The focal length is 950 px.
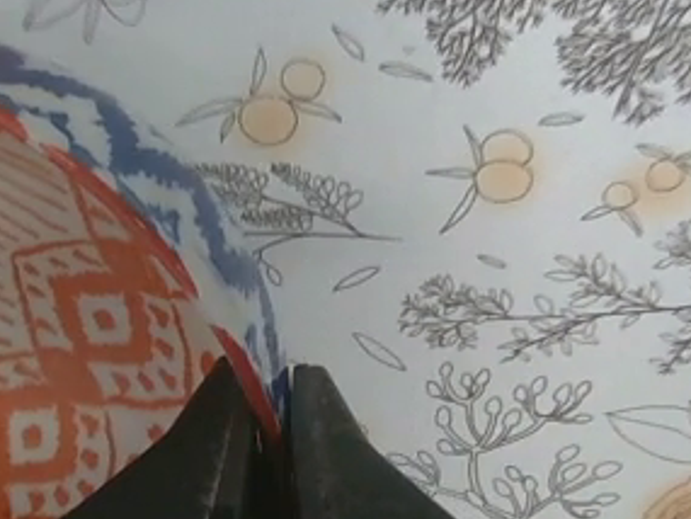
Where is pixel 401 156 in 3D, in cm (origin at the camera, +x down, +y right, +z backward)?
(-2.0, 1.1, -19.0)

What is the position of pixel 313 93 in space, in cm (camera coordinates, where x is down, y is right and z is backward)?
(-3.2, -0.6, -18.6)

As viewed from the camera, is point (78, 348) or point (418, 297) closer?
point (78, 348)

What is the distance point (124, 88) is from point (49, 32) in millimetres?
18

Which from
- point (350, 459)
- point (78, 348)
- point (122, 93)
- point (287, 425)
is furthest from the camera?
point (122, 93)

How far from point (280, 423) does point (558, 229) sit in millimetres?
90

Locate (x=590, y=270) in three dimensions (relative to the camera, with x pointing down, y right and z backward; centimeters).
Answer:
(0.2, 4.9, -19.7)

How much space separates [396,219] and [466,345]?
0.108 ft

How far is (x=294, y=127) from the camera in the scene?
18.9cm

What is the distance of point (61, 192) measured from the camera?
151 millimetres

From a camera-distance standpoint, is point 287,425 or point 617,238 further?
point 617,238

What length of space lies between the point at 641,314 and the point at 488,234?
0.036 meters

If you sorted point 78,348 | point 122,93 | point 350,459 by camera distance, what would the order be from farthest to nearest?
1. point 122,93
2. point 78,348
3. point 350,459

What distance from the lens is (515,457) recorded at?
21.9 cm

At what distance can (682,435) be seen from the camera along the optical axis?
21.2 centimetres

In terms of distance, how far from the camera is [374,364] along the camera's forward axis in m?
0.212

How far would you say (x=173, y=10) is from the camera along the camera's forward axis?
0.181 metres

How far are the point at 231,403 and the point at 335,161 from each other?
0.081 m

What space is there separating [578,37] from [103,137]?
96 millimetres

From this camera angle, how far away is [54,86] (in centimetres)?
12.2

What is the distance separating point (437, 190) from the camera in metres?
0.192

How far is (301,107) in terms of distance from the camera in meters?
0.187

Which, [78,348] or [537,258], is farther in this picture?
[537,258]
